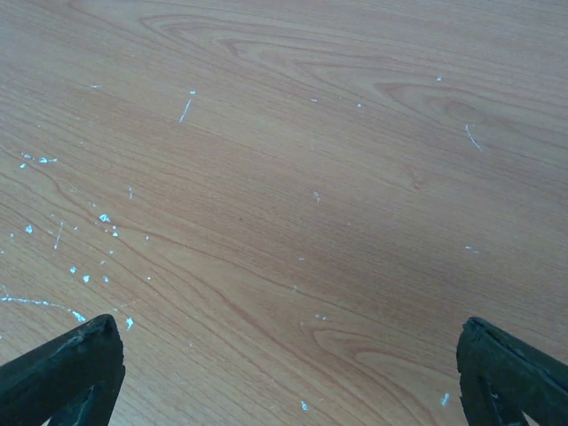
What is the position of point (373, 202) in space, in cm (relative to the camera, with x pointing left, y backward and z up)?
(-6.0, -23.4, 0.6)

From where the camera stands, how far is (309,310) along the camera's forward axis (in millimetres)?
208

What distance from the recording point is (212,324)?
0.685 ft

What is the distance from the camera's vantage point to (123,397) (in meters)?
0.20

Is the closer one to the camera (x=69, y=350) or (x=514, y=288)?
(x=69, y=350)

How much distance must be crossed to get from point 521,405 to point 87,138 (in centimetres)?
31.1

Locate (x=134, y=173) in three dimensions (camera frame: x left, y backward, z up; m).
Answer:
(0.112, -0.260, 0.028)

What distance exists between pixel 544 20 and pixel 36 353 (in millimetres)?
401

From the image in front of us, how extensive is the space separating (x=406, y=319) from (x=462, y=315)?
0.107 ft

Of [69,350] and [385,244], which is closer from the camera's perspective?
[69,350]

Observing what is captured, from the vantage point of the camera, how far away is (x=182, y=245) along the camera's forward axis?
232 millimetres

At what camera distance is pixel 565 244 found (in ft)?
0.69

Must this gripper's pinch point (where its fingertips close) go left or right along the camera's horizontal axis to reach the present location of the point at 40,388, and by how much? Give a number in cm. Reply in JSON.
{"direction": "left", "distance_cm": 4.9}

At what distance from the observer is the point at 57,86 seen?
307mm

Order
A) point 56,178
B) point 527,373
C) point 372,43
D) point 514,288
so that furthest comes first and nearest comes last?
1. point 372,43
2. point 56,178
3. point 514,288
4. point 527,373

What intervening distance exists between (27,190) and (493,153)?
1.132ft

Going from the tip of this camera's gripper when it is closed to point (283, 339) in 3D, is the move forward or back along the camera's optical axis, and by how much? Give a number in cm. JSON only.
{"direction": "forward", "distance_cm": 10.6}

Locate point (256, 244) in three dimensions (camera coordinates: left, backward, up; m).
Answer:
(0.018, -0.228, -0.022)

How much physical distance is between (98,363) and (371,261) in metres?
0.17

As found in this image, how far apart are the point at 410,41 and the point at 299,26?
0.324ft

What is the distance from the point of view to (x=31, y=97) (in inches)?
11.97

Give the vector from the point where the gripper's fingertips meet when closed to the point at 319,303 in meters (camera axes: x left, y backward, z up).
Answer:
(-0.020, -0.114, -0.023)

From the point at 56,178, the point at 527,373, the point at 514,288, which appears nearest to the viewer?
the point at 527,373

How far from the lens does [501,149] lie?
24.4 centimetres

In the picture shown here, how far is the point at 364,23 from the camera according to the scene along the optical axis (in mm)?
309

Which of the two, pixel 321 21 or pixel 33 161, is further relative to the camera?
pixel 321 21

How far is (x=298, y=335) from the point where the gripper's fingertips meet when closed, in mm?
114
